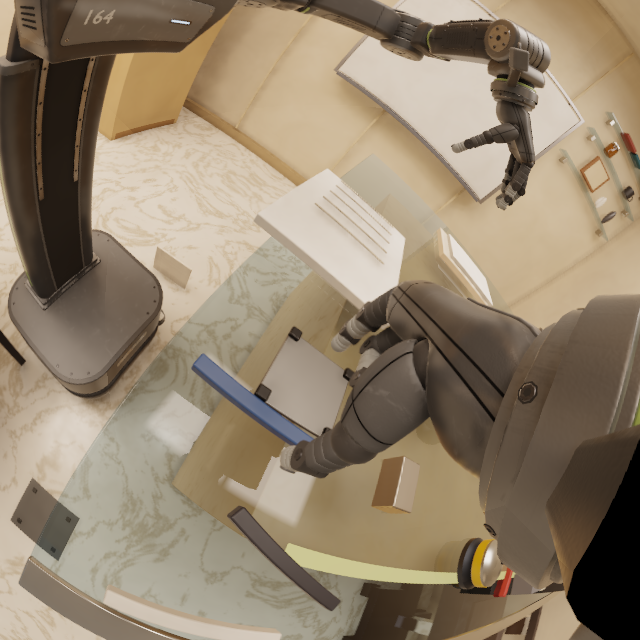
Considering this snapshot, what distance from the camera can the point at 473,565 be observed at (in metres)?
0.22

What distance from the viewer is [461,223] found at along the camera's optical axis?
1813mm

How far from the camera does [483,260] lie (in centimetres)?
193.0

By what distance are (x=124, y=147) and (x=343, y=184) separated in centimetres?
164.4

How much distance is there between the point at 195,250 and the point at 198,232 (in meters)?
0.13

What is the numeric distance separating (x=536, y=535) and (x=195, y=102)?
2.82 metres

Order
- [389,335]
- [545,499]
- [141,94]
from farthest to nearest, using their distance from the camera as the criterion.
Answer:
[141,94]
[389,335]
[545,499]

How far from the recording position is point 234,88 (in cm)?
157.7

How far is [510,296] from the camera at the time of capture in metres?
2.02

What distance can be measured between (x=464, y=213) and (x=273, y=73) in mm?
1800

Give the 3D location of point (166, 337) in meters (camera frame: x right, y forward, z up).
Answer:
(-0.584, 0.929, -0.067)

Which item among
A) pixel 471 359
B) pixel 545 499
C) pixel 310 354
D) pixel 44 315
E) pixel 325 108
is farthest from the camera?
pixel 325 108

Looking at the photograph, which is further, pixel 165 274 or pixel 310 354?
pixel 165 274

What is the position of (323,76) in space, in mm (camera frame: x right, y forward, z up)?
(25, 1391, 1713)

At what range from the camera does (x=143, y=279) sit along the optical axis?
0.72 metres

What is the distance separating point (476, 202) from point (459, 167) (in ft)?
1.06

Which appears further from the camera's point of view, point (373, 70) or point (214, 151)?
point (214, 151)

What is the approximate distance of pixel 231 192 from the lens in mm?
1528

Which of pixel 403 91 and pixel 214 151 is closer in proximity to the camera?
pixel 403 91

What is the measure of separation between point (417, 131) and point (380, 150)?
12.16 inches

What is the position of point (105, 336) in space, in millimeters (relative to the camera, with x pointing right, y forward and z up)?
(-583, 585, -45)

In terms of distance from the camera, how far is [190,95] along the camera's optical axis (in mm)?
1666

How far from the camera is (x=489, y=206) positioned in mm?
1638
